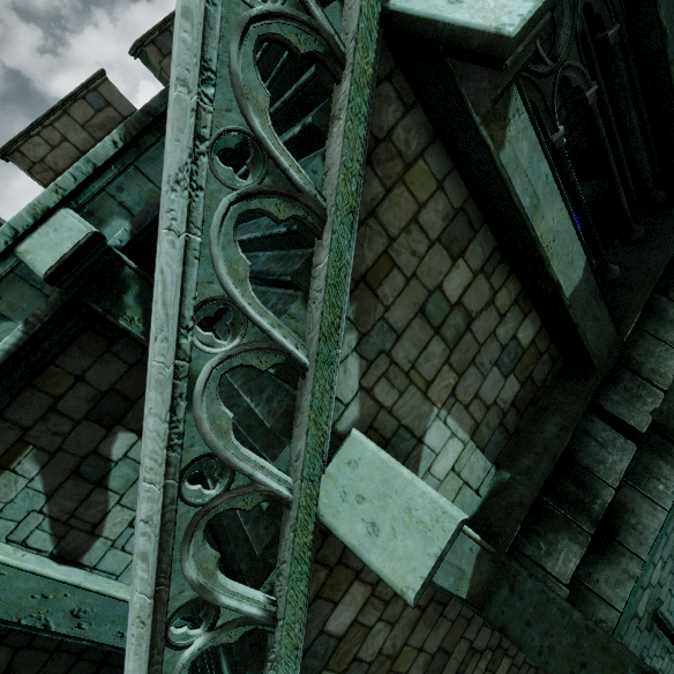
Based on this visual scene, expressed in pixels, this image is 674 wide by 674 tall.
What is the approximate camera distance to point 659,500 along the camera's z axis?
4329mm

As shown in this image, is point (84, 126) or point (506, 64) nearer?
point (506, 64)

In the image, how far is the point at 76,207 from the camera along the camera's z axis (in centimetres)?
383

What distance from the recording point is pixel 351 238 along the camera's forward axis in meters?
2.78

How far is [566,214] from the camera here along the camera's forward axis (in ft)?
12.1

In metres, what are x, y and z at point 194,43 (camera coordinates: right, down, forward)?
(-0.79, -1.63, 2.02)

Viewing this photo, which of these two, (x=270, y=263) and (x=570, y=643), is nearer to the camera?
(x=270, y=263)

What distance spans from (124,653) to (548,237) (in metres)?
7.19

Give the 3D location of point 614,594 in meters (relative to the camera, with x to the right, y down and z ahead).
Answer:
(3.07, 2.84, 4.10)

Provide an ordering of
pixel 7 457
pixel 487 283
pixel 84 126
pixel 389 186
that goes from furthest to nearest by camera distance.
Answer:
1. pixel 84 126
2. pixel 7 457
3. pixel 487 283
4. pixel 389 186

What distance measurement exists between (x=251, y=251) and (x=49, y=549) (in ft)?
14.2

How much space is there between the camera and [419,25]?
2.49 metres

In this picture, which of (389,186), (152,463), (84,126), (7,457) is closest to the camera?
(152,463)

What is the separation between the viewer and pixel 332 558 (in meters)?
3.49

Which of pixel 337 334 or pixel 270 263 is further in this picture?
pixel 270 263

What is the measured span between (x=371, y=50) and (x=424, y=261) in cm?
168

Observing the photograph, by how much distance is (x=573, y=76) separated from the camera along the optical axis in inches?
159

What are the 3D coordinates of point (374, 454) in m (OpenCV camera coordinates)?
(0.33, 1.00, 3.20)

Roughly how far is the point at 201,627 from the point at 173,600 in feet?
1.31

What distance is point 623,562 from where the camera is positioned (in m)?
4.17

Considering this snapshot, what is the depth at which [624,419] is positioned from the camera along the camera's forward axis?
4.57 meters

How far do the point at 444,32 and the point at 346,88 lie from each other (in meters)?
0.73

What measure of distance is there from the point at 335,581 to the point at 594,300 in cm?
413
